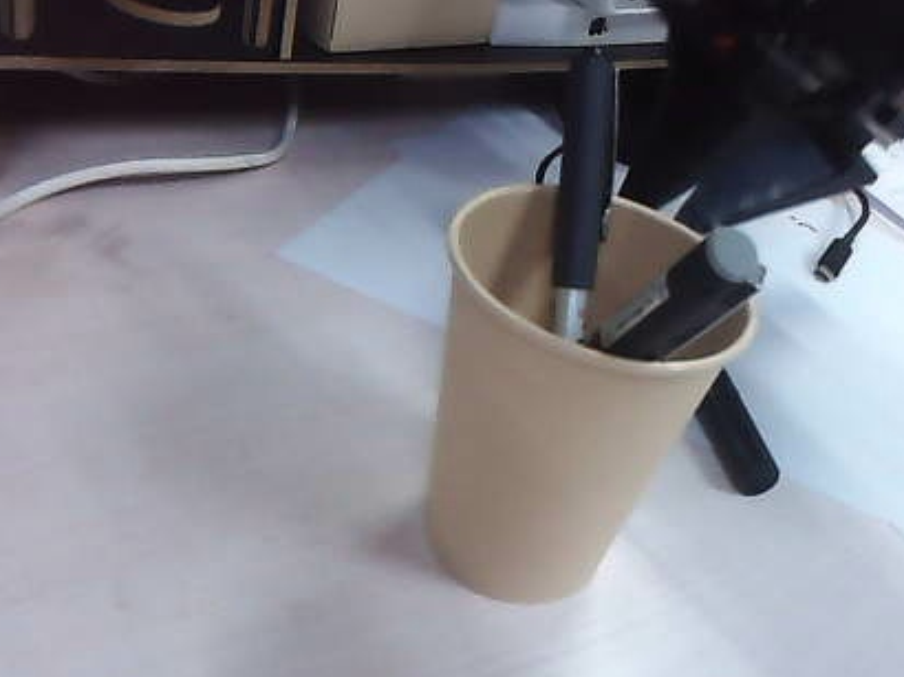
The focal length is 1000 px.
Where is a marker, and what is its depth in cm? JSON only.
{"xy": [717, 276], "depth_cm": 19.6}
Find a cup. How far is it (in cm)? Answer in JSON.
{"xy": [554, 431], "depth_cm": 22.4}
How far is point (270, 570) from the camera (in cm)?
25.5
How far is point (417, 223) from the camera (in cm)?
40.7
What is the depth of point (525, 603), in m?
0.27
